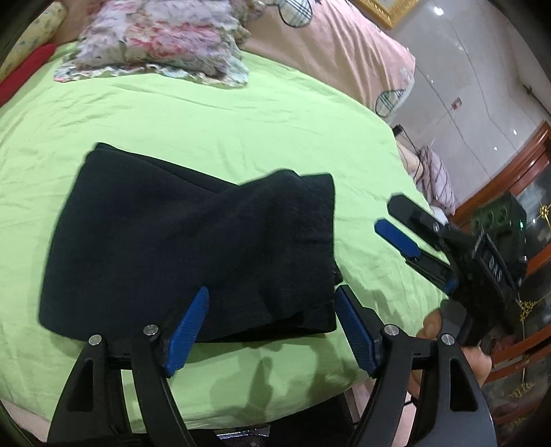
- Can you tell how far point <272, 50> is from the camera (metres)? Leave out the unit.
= 0.410
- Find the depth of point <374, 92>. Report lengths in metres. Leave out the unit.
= 0.584
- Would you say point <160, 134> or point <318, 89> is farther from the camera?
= point <318, 89>
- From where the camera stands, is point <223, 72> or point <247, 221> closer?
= point <247, 221>
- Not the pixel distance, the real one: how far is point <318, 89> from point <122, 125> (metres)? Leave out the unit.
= 0.518
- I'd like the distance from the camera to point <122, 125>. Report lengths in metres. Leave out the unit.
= 0.215
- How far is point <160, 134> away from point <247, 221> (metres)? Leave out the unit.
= 0.213
